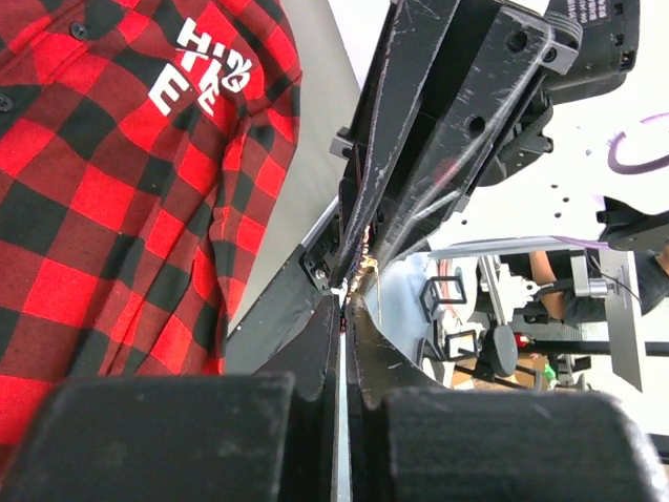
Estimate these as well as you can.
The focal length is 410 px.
- Which one is more in the foreground, the spot at pixel (154, 65) or the spot at pixel (204, 262)?
- The spot at pixel (154, 65).
- Which one is more in the foreground, the spot at pixel (551, 202) or the spot at pixel (439, 319)?
- The spot at pixel (551, 202).
- Which one is more in the foreground, the spot at pixel (289, 191) or the spot at pixel (228, 202)?
- The spot at pixel (228, 202).
- What's the distance between the spot at pixel (289, 191) and the spot at pixel (204, 262), in meters?
- 0.172 meters.
- How far does the camera sit from the spot at pixel (333, 225), in meters?
- 0.593 meters.
